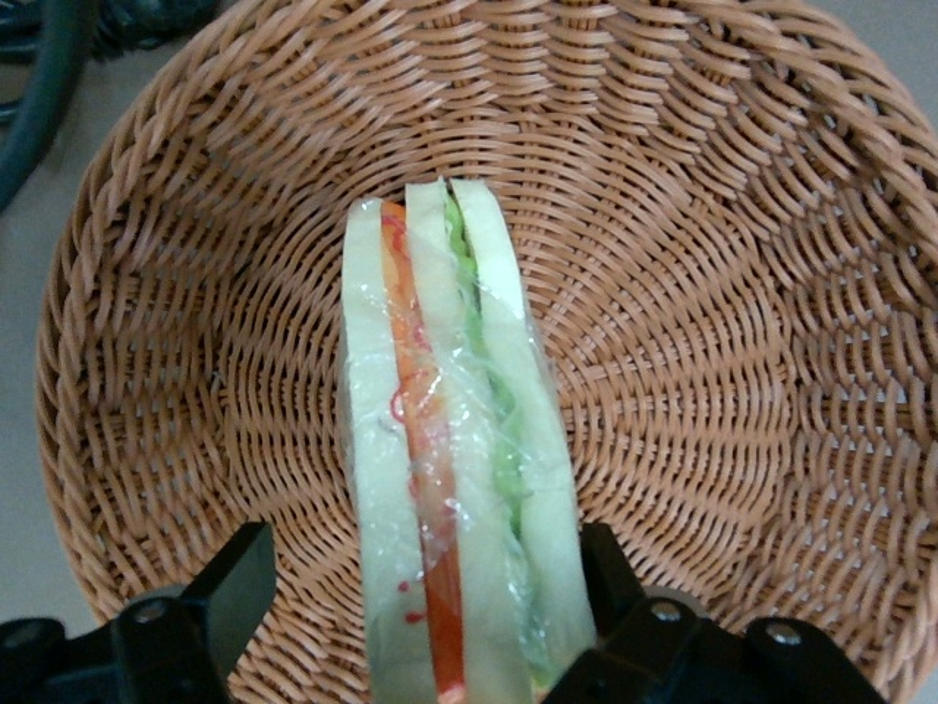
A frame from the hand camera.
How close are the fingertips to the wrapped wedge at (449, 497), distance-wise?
Looks like 0.048 meters.
